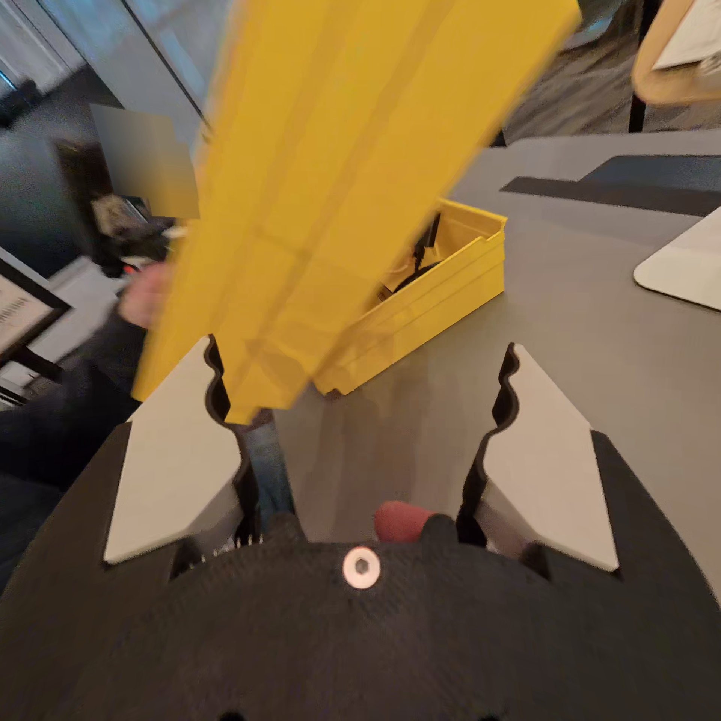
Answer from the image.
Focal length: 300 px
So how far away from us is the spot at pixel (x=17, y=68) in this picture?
Maybe 2.956 m.

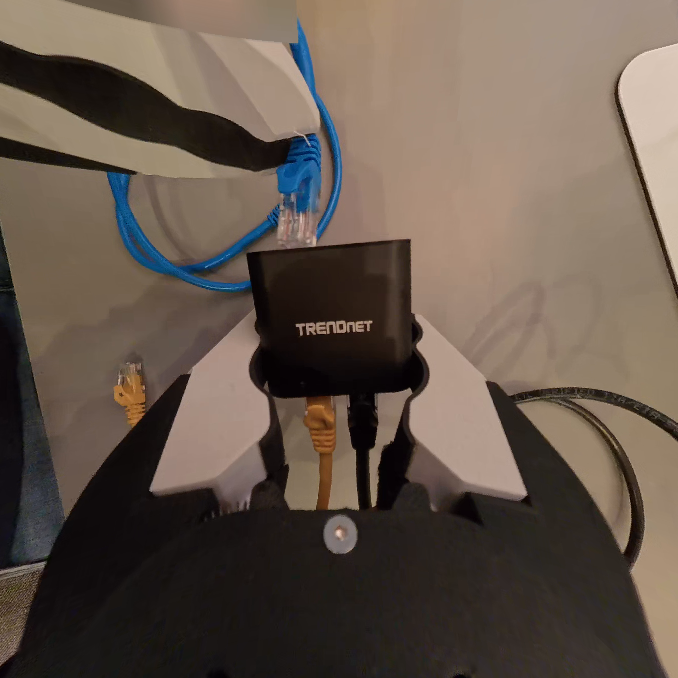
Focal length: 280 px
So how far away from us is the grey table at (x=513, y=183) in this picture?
Maybe 0.205 m.

